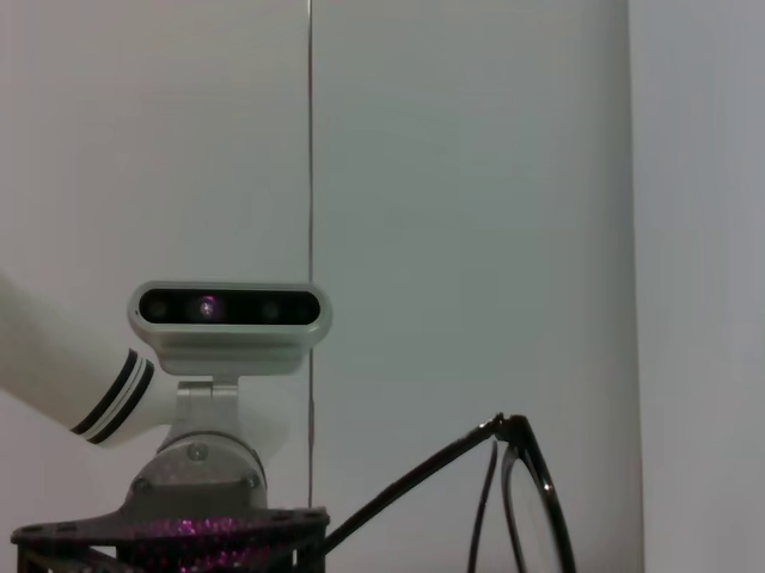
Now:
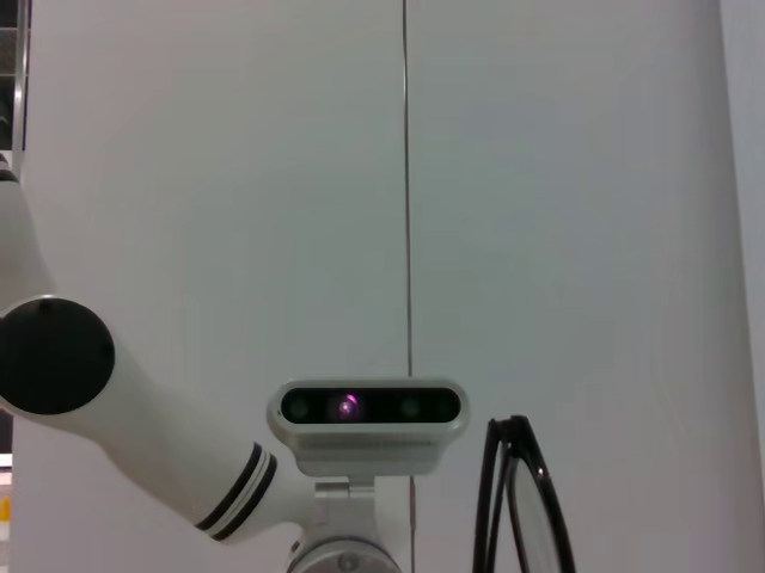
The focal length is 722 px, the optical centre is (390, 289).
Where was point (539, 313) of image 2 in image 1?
[435, 238]
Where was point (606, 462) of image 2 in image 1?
[493, 380]
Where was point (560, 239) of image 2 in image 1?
[457, 165]
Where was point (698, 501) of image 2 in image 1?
[575, 416]
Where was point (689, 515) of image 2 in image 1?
[566, 428]
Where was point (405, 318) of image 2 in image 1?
[302, 240]
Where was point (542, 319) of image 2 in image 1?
[437, 244]
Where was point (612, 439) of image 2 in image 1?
[499, 359]
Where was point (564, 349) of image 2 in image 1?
[458, 273]
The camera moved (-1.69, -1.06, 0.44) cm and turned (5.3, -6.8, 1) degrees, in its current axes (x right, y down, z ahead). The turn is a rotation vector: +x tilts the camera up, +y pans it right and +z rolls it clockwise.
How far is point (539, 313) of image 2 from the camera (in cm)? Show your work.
In image 1: (435, 238)
Lens distortion: small
Without the rotation = (435, 238) rotated by (-5.3, 6.8, -1) degrees = (522, 303)
Shift in x = 522 − 539 = -17 px
Pixels from centre = 522 − 390 = 132 px
Depth = (focal length × move right − pixels from centre × move ahead) ÷ shift = (722 × (-1.69) − 132 × 0.44) ÷ (-17) = (-1220.18 − 58.08) ÷ (-17) = -1278.26 ÷ (-17) = 75.2 cm
